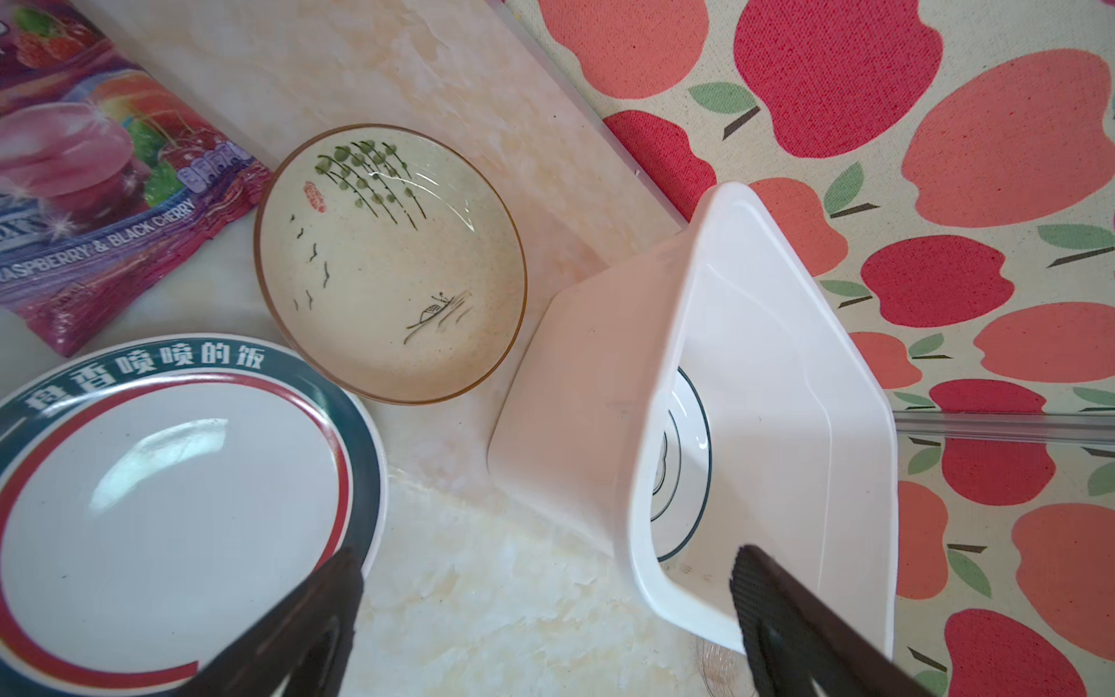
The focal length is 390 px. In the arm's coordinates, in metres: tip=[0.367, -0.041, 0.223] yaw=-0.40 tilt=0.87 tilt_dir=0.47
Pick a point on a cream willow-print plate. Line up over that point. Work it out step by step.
Cream willow-print plate: at (392, 295)
Spot straight below the gripper: (367, 468)
Error right in the image: about 0.011 m
Error up in the image: about 0.109 m
Image right, in the arm's axes = (cos(yaw), sin(yaw)) = (cos(-0.40), sin(-0.40)) = (0.921, -0.389)
Image up, in the arm's axes = (-sin(yaw), cos(yaw)) = (0.389, 0.921)
Move = error right * image right + error up * image up = 0.011 * (0.921, -0.389) + 0.109 * (0.389, 0.921) = (0.053, 0.096) m
New position = tip + move = (0.367, -0.041) + (0.053, 0.096) = (0.420, 0.055) m
Distance to move = sqrt(0.053^2 + 0.096^2) = 0.110 m
Lined up to begin with (within 0.02 m)? 0.110 >= 0.02, so no
